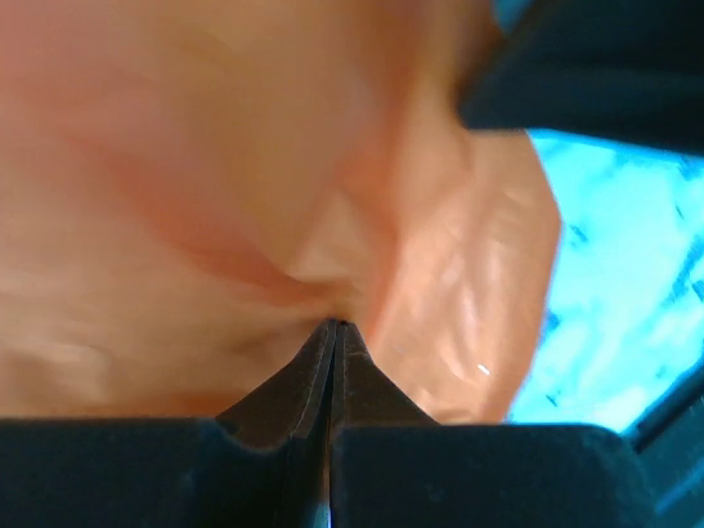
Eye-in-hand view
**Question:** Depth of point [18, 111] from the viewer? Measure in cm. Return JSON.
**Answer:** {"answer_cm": 12.6}

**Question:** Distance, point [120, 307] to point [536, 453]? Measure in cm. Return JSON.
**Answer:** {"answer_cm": 13.5}

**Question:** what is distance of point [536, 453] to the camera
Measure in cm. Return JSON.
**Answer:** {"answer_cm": 3.2}

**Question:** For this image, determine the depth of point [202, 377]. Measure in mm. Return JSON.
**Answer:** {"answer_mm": 158}

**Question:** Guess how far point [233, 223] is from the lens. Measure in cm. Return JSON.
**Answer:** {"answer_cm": 14.7}

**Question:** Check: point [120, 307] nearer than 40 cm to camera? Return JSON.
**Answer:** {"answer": true}

